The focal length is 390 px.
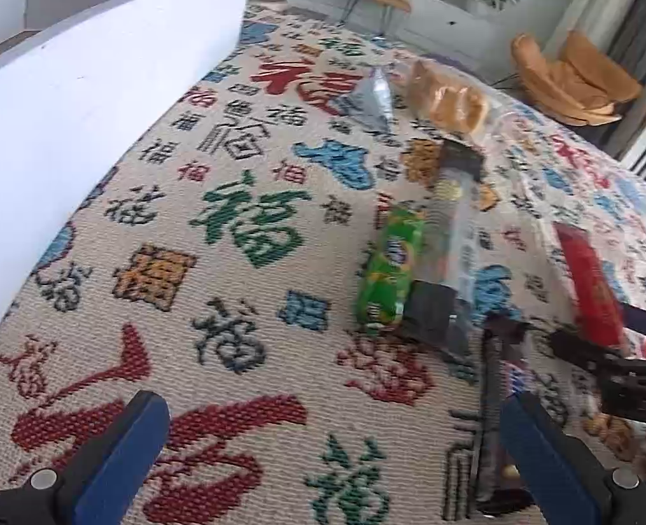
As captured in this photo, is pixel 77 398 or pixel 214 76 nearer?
pixel 77 398

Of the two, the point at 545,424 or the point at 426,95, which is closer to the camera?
the point at 545,424

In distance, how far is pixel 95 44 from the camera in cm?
14.1

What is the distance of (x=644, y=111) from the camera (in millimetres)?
1662

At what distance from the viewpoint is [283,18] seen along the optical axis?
48.9cm

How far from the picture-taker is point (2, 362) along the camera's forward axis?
0.404 feet

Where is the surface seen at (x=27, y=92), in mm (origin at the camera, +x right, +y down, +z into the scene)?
(-115, -68, 110)

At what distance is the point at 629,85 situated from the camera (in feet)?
5.315

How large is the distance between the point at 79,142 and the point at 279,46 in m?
0.316

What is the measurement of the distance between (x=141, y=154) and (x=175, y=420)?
170 millimetres

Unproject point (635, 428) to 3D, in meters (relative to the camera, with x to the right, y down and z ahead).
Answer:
(0.213, 0.110, 0.186)

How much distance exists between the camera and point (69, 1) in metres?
0.284

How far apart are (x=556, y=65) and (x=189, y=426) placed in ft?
8.388

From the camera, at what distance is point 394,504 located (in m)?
0.135

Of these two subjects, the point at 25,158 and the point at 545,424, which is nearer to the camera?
the point at 545,424

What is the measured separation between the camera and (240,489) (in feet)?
0.411

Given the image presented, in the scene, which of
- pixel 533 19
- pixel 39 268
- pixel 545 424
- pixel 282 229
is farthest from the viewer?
pixel 533 19

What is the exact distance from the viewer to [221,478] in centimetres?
12.6

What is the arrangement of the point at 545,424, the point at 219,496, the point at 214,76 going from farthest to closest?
the point at 214,76
the point at 219,496
the point at 545,424

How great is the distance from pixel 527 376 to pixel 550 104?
75.20 inches

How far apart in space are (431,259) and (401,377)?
7.3 centimetres

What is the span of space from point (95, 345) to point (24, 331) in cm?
3.8

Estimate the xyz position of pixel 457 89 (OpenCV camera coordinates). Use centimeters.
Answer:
(12.6, -16.6, 33.3)
